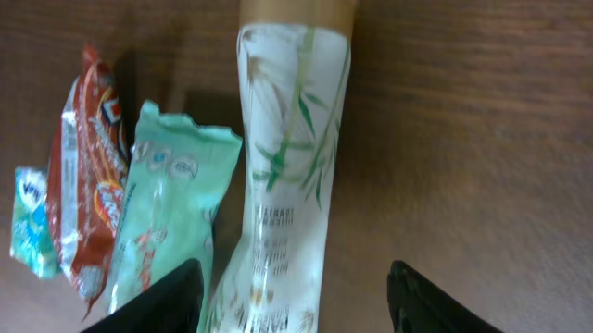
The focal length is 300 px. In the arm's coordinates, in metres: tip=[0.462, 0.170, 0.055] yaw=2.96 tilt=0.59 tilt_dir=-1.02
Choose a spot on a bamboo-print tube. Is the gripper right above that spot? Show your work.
Bamboo-print tube: pixel (293, 43)
Where the gripper would land: (344, 234)
Error right in the picture ≈ -0.005 m
Error up in the picture ≈ 0.079 m
Picture right, in the arm's axes = (cos(yaw), sin(yaw)) = (cos(2.96), sin(2.96)) = (-0.984, 0.181)
Picture up, in the arm's axes = (-sin(yaw), cos(yaw)) = (-0.181, -0.984)
Move = error right × picture right + error up × picture up = -0.005 × (-0.984, 0.181) + 0.079 × (-0.181, -0.984) = (-0.009, -0.079) m
Target = tip + move = (0.462, 0.170) + (-0.009, -0.079) = (0.453, 0.091) m
Distance to move = √((-0.009)² + (-0.079)²) = 0.080 m
Lined up (within 0.02 m)? 0.080 ≥ 0.02, so no
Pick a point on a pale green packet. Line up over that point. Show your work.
Pale green packet: pixel (186, 153)
Where the gripper would land: (344, 234)
Error right in the picture ≈ -0.068 m
Error up in the picture ≈ 0.040 m
Picture right, in the arm's axes = (cos(yaw), sin(yaw)) = (cos(2.96), sin(2.96)) = (-0.984, 0.181)
Picture up, in the arm's axes = (-sin(yaw), cos(yaw)) = (-0.181, -0.984)
Move = error right × picture right + error up × picture up = -0.068 × (-0.984, 0.181) + 0.040 × (-0.181, -0.984) = (0.060, -0.052) m
Target = tip + move = (0.462, 0.170) + (0.060, -0.052) = (0.522, 0.118) m
Distance to move = √(0.060² + (-0.052)²) = 0.079 m
Lined up already (within 0.02 m)? 0.079 ≥ 0.02, so no
